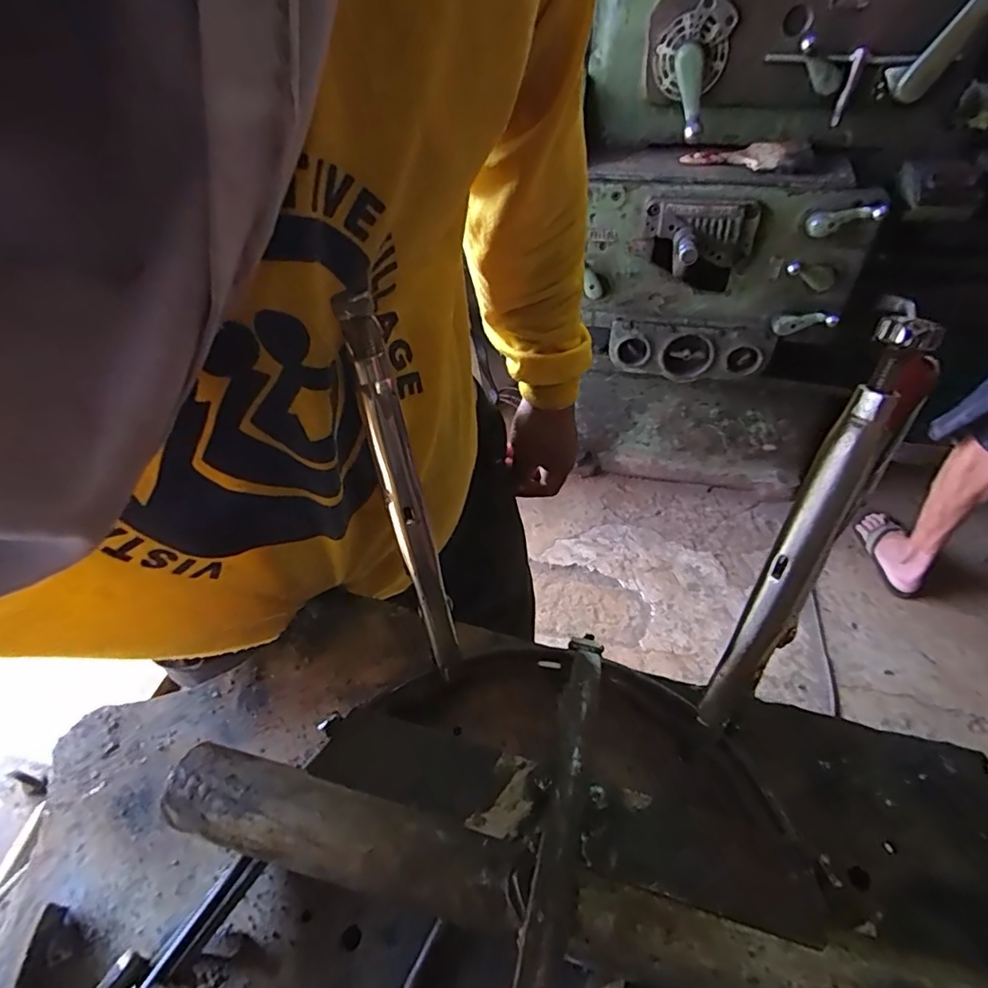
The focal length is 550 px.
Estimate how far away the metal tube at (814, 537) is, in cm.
19.0
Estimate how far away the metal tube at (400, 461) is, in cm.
21.3
